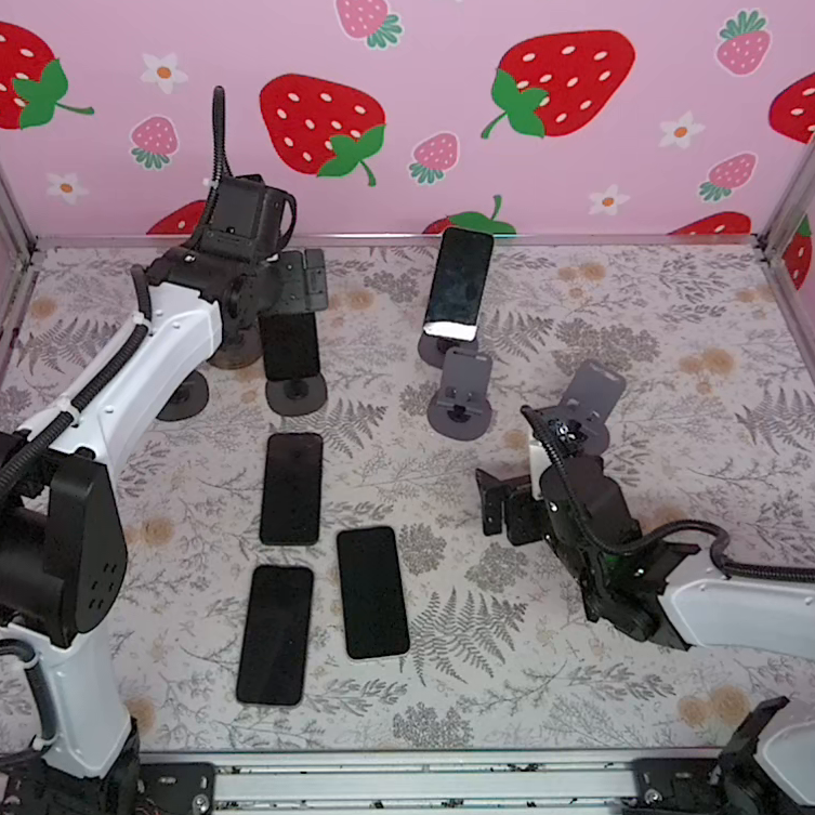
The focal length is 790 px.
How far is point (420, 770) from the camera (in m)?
0.79
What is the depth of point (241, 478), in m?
0.98
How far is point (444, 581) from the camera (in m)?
0.90
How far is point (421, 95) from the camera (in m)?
1.08
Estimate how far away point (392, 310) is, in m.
1.16
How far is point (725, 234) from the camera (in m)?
1.27
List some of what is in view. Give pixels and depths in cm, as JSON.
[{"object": "purple edged black phone", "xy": [278, 631], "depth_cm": 86.3}, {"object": "silver edged black phone", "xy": [369, 581], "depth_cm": 88.2}, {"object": "black phone", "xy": [292, 470], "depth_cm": 96.6}, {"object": "grey stand", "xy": [595, 390], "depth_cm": 95.1}, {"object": "grey stand", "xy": [436, 347], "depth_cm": 110.6}, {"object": "green edged black phone", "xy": [456, 303], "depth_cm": 103.7}]
